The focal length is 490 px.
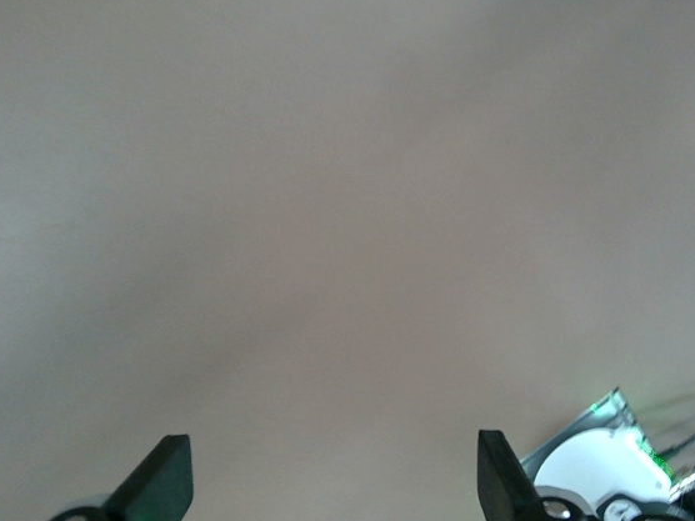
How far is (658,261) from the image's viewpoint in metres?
0.556

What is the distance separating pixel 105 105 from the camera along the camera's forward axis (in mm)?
378

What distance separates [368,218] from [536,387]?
0.318 m

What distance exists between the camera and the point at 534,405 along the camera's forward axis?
0.596m

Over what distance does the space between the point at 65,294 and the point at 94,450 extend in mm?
169

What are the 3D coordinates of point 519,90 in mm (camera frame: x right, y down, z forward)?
(161, -159, 444)

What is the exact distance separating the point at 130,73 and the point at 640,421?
0.736 m

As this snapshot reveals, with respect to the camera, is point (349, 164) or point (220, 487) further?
point (220, 487)

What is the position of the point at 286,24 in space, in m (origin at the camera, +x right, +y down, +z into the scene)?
(-0.048, -0.187, 0.384)

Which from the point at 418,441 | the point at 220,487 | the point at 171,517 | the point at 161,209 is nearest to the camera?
the point at 171,517

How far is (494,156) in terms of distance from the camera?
0.463 metres

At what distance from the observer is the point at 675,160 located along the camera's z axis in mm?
510

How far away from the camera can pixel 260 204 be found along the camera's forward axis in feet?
1.416

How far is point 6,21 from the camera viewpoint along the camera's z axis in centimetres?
34.7

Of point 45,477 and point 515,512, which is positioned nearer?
point 515,512

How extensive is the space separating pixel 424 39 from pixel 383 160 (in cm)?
10.8

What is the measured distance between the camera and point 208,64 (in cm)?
38.3

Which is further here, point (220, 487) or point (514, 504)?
point (220, 487)

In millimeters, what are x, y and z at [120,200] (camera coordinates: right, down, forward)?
(-186, -50, 406)

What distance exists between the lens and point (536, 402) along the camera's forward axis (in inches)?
23.43

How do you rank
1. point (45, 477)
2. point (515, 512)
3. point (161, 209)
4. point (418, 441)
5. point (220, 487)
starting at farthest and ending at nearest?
point (418, 441) > point (220, 487) > point (45, 477) > point (161, 209) > point (515, 512)

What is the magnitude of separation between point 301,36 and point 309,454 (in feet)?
1.398

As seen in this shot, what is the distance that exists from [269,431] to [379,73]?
0.377 meters
